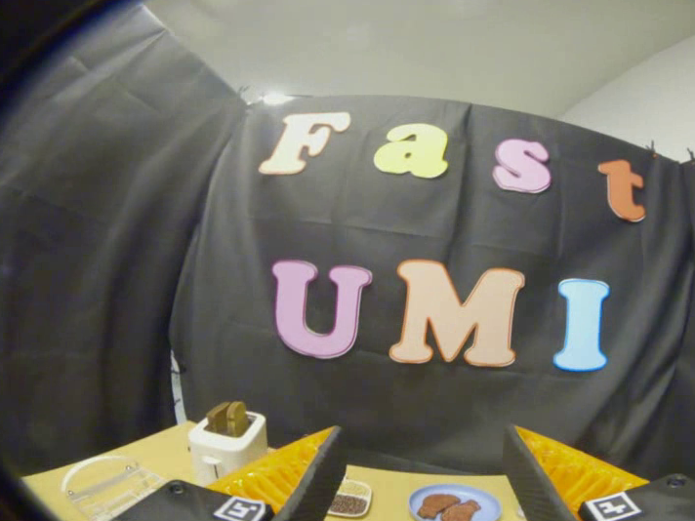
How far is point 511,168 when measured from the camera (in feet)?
2.99

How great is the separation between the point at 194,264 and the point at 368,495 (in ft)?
3.24

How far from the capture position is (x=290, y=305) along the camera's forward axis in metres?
0.94

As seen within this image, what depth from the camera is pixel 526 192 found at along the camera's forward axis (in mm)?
870

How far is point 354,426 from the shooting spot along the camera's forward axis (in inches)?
31.76

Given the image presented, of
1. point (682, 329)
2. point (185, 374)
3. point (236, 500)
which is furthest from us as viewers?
point (185, 374)

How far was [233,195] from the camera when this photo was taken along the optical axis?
3.642 ft

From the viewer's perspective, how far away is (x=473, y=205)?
0.90m

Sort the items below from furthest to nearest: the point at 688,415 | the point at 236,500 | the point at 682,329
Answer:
the point at 682,329 > the point at 688,415 > the point at 236,500

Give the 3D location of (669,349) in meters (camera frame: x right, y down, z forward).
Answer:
(0.978, 0.282, 0.572)

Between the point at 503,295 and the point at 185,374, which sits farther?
the point at 185,374

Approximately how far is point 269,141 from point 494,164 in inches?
32.58

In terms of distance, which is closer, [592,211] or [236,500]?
[236,500]

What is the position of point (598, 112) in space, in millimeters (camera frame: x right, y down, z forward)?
(1702, -1404, 1590)

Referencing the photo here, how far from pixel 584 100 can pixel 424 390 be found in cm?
284.1

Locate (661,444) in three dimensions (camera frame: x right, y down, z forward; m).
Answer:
(0.971, 0.657, 0.464)

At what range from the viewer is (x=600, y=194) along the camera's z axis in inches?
31.81

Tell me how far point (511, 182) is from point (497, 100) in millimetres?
2041

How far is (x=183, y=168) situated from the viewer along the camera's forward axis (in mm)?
1073

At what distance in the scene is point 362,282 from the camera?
2.968ft

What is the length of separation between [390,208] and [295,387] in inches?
26.60

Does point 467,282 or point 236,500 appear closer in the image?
point 236,500

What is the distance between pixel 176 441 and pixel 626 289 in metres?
1.46
